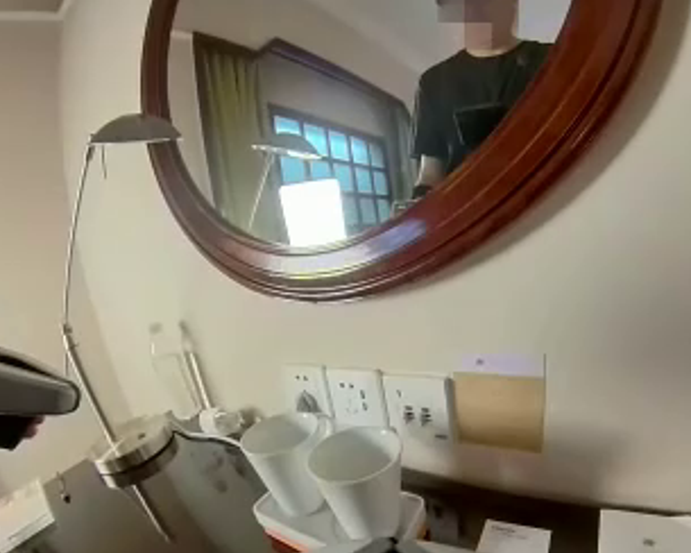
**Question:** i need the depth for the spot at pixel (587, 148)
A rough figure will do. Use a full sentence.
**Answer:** The scene depth at the spot at pixel (587, 148) is 0.24 m.

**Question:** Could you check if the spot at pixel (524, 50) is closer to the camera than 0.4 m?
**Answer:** yes

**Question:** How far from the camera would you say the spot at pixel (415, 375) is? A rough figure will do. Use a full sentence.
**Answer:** The scene depth at the spot at pixel (415, 375) is 0.38 m.

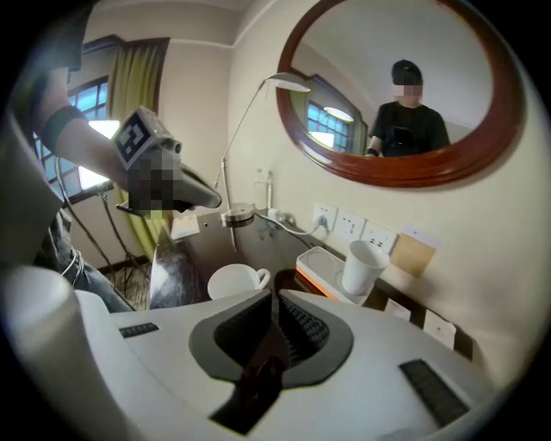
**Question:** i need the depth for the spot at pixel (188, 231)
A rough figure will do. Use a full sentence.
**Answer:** The scene depth at the spot at pixel (188, 231) is 0.47 m.

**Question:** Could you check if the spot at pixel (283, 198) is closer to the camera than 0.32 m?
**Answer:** no

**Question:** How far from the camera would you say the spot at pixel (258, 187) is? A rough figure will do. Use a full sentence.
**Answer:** The scene depth at the spot at pixel (258, 187) is 0.68 m.

